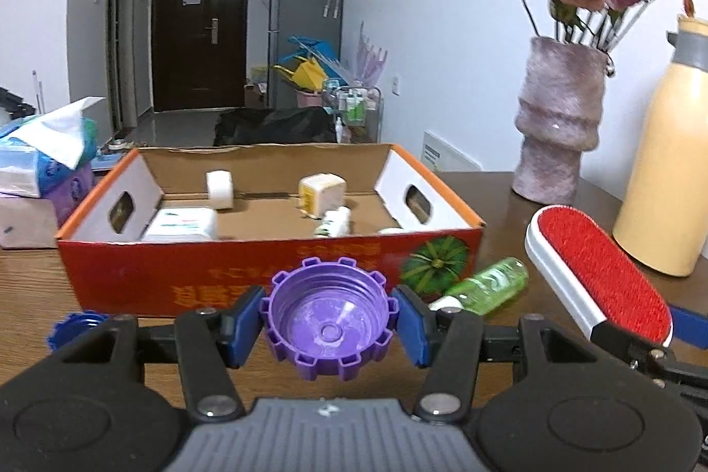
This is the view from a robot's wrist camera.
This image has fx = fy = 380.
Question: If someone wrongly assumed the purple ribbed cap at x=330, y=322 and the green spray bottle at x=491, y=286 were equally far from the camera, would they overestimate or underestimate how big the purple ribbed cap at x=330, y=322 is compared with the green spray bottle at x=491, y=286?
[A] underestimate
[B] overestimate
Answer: B

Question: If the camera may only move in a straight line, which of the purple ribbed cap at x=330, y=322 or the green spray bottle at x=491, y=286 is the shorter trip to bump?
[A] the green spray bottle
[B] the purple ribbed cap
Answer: B

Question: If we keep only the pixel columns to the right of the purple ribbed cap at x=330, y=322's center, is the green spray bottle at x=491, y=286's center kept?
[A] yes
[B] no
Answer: A

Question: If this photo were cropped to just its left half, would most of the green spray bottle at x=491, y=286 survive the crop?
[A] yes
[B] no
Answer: B

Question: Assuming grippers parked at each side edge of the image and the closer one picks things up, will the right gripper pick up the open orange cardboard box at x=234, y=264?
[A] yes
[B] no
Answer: B

